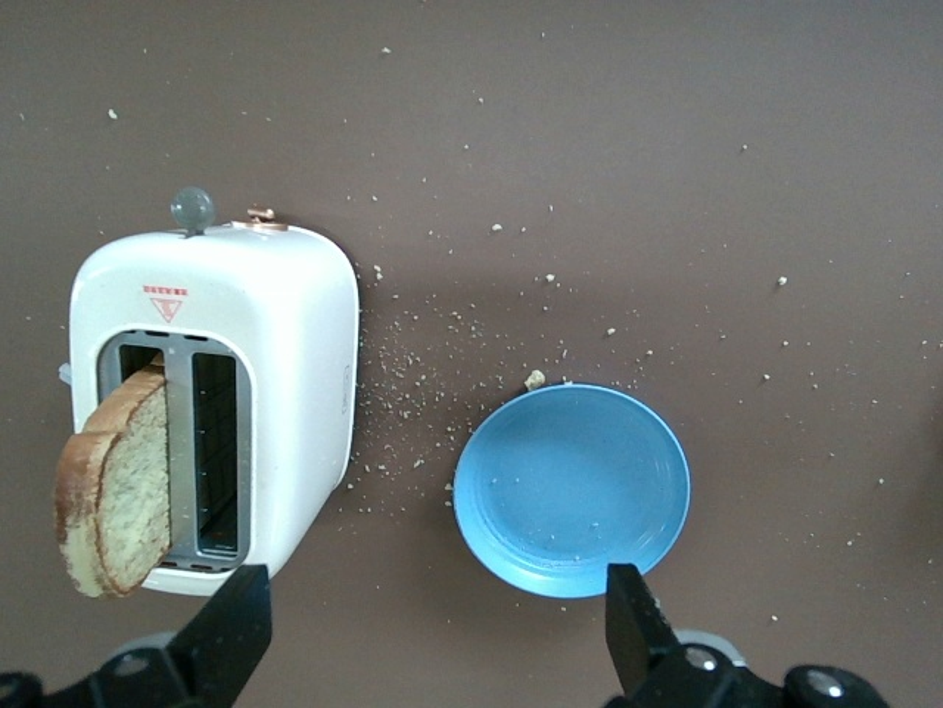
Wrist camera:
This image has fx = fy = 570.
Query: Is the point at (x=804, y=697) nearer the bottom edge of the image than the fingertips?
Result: Yes.
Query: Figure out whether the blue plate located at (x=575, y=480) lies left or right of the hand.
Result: I'm going with right.
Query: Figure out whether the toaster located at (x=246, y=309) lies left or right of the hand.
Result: I'm going with left.
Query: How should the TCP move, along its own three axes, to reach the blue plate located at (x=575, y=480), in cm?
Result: Move 9.5 cm right, 6.9 cm down and 32.2 cm forward.
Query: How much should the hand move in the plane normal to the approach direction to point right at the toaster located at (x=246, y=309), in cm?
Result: In the gripper's frame, pointing the fingers straight at the toaster located at (x=246, y=309) calls for a shift of 11.2 cm left and 7.7 cm up.
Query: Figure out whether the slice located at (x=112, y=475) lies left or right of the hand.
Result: I'm going with left.
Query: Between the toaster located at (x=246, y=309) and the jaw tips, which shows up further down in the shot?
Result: In the shot, the jaw tips appear further down.
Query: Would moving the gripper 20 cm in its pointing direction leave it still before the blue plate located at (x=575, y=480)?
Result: yes
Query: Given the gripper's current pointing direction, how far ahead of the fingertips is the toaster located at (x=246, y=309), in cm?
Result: Approximately 14.6 cm.
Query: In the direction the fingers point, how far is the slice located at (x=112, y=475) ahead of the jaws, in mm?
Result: Approx. 109 mm.
